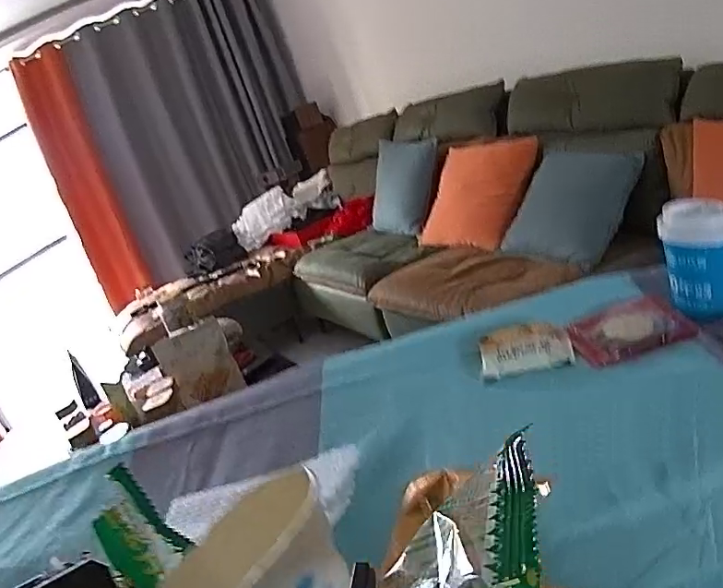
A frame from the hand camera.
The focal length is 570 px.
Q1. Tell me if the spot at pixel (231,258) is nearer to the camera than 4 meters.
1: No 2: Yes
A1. 2: Yes

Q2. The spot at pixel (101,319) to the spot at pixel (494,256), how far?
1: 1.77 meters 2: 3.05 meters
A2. 2: 3.05 meters

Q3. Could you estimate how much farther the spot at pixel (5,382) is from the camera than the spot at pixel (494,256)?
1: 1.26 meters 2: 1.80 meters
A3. 2: 1.80 meters

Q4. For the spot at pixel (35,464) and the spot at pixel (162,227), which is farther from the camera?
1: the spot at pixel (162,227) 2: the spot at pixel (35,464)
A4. 1: the spot at pixel (162,227)

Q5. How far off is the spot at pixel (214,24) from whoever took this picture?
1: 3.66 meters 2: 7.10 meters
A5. 1: 3.66 meters

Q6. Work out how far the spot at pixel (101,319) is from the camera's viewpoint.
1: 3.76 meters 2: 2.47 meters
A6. 1: 3.76 meters

